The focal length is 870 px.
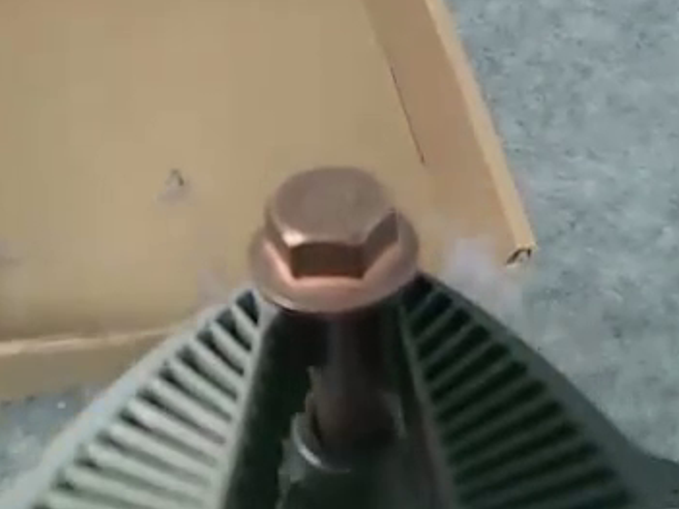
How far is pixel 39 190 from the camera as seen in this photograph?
0.925 feet

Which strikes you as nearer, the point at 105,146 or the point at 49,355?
the point at 49,355

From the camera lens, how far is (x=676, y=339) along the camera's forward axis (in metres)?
0.29

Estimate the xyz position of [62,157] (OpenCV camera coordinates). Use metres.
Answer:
(-0.089, -0.031, 0.288)

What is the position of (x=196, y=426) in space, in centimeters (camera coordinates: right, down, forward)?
(-1.5, 1.8, 9.8)

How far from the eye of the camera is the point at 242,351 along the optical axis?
111 mm

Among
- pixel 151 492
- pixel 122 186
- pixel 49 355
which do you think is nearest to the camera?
pixel 151 492

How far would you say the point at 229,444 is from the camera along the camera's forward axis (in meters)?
0.09

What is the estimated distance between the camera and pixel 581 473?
87mm

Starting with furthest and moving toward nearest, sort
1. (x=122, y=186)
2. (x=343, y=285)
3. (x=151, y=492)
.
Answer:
(x=122, y=186) → (x=343, y=285) → (x=151, y=492)

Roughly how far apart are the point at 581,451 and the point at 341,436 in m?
0.05

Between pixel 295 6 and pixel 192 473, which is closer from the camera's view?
pixel 192 473

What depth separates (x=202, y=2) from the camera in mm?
324

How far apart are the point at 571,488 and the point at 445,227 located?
0.21 metres

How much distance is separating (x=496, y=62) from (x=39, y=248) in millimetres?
179

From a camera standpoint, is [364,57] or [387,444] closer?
[387,444]

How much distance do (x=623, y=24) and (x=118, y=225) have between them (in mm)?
217

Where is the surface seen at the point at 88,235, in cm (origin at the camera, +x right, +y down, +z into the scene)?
(-7.7, -0.6, 27.8)

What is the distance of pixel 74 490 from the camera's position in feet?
0.30

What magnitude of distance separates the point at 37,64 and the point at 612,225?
207mm

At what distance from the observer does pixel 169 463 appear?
9.2 cm

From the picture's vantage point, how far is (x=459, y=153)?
0.915 feet

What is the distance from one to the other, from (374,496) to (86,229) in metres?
0.17
